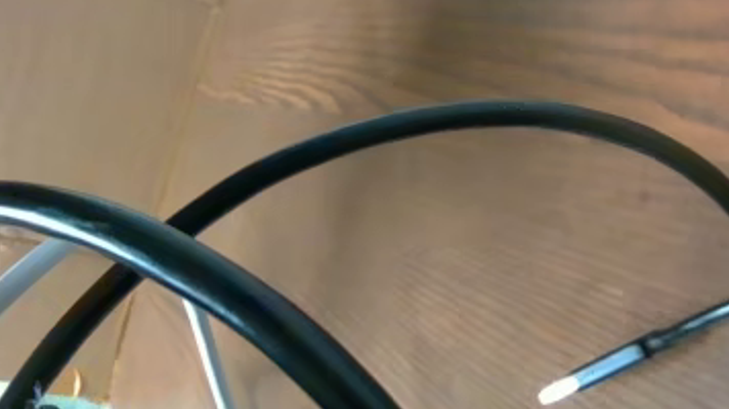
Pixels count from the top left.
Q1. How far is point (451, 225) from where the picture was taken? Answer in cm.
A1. Estimated at 33.6 centimetres.

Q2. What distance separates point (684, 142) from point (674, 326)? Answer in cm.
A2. I'd say 6.5 centimetres.

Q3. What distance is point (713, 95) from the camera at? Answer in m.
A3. 0.224 metres, roughly.

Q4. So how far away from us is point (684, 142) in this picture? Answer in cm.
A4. Close to 23.0 centimetres.

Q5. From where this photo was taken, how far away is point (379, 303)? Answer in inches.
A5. About 14.8 inches from the camera.

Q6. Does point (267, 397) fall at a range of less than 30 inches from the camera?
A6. yep

